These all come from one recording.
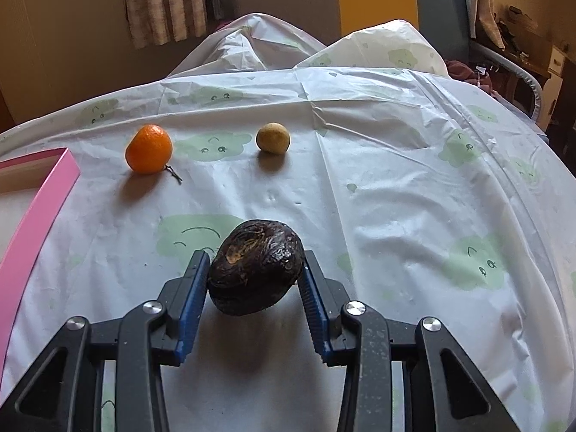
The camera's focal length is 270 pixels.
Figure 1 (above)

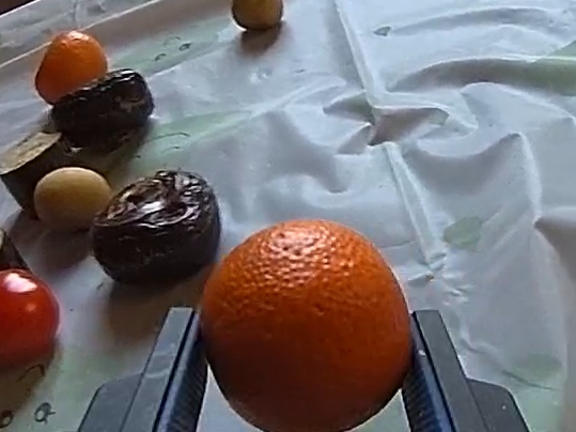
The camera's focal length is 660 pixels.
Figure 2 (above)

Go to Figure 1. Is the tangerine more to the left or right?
left

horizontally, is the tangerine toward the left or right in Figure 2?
left

